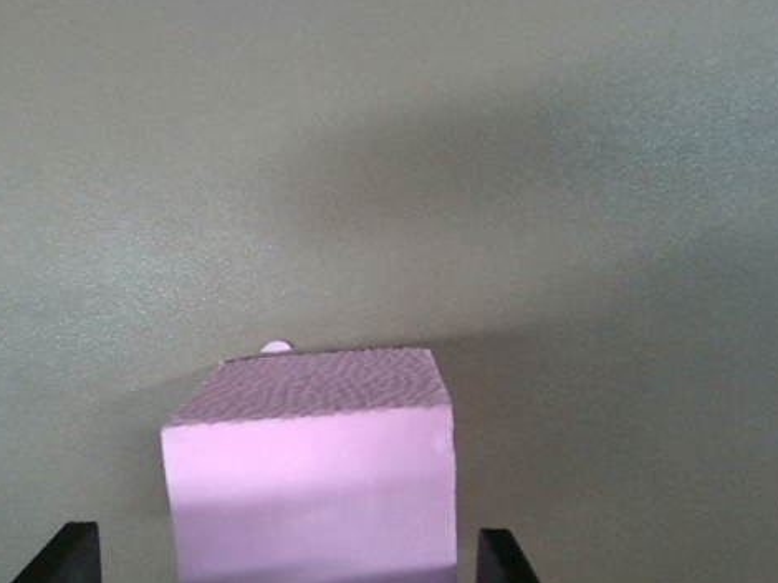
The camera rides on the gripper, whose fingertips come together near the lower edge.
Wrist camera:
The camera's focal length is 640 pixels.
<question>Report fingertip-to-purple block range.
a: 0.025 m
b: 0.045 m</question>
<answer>b</answer>
